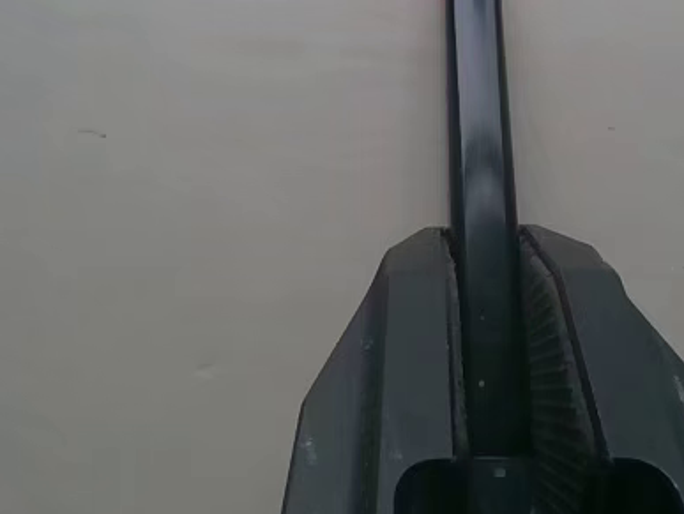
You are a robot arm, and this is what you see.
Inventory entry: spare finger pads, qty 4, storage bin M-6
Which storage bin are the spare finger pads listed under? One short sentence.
The spare finger pads are listed under bin M-6.
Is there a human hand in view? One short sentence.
No, there's no human hand in view.
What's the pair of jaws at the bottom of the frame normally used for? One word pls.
Gripping
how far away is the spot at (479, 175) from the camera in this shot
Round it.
9 cm
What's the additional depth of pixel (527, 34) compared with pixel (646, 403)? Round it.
5 cm
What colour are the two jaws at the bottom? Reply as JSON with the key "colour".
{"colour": "black"}
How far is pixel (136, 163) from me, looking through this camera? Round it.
11 cm
